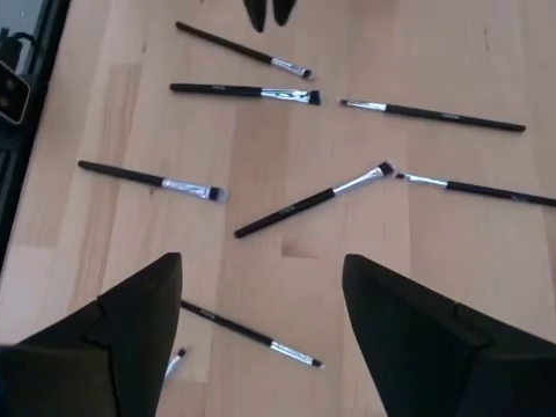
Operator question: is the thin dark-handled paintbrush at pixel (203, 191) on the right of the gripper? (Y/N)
N

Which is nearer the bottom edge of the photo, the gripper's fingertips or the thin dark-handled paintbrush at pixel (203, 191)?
the gripper's fingertips

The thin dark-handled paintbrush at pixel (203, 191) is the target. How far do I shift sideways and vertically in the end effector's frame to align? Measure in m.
0.034 to the left, 0.041 down

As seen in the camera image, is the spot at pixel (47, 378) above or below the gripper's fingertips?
below

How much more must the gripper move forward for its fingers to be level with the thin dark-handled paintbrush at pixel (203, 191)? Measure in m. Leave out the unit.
0.196

